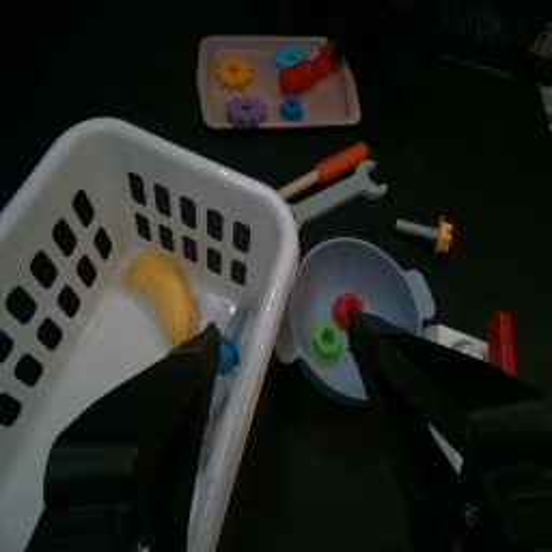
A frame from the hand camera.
Measured from the camera, the grey bowl at <359, 292> is 14 in away.
A string stretched from the grey bowl at <359, 292> to the orange wrench at <333, 173> would measure 5 in.
The camera is separated from the white basket at <89, 238> by 12 in.
The front-to-back separation from the spot at <285, 281> back to the orange wrench at <333, 173> is 7 in.
In camera coordinates, the banana at <162, 298> has a depth of 12 in.
Relative to the camera, the spot at <197, 106> sits at a depth of 17 in.
As the crow flies, the white basket at <89, 238> to the banana at <162, 298> is 3 in.
The camera is separated from the spot at <214, 505> by 7 in.
